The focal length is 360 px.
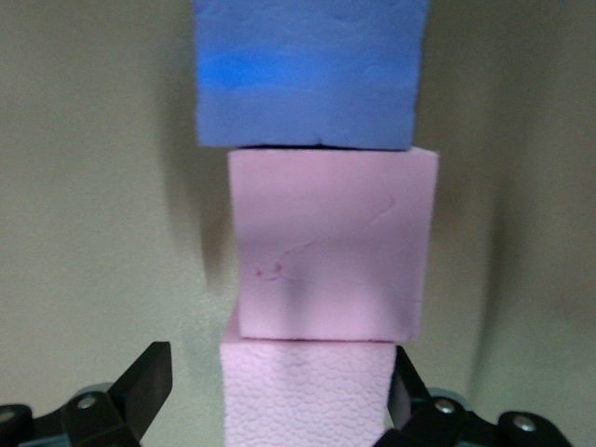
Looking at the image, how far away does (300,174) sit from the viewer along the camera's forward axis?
0.103 m

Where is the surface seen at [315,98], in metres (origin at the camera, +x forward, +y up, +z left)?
(0.098, 0.035, -0.004)

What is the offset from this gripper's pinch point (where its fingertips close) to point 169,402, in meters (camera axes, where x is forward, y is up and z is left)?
(0.039, -0.037, 0.064)

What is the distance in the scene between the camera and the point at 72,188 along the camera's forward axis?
0.165 m

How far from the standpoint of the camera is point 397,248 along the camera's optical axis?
0.110 m

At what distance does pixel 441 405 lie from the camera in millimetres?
105

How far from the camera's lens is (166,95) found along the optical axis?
0.498 ft

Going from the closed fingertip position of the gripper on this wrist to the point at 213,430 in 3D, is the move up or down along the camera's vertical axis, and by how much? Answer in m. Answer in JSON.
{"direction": "down", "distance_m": 0.056}

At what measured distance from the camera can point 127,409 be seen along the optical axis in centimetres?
11.3

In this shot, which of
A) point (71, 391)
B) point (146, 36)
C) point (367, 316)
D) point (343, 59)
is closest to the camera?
point (343, 59)

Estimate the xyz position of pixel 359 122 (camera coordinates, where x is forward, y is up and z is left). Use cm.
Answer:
(9.9, 2.9, -1.6)

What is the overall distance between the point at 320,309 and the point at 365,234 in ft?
0.094

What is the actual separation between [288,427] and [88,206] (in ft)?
0.431

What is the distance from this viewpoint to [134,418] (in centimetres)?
11.7

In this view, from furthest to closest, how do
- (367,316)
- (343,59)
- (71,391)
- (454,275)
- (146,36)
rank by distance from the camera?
1. (71,391)
2. (454,275)
3. (146,36)
4. (367,316)
5. (343,59)

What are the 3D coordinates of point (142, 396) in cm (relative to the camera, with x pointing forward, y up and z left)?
(12.3, -5.8, 5.5)

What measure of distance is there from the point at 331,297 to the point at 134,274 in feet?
0.367

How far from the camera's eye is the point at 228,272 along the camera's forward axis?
177mm

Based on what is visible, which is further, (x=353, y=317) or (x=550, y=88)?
(x=550, y=88)

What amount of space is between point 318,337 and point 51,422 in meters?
0.081

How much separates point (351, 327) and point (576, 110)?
0.440ft

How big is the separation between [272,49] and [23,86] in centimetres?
12.4

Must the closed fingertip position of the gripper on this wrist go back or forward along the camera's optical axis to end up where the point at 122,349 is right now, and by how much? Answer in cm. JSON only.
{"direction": "forward", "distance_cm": 2.8}

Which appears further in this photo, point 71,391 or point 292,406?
point 71,391

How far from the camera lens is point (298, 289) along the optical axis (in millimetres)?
114

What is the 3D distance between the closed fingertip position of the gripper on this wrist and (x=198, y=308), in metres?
0.051
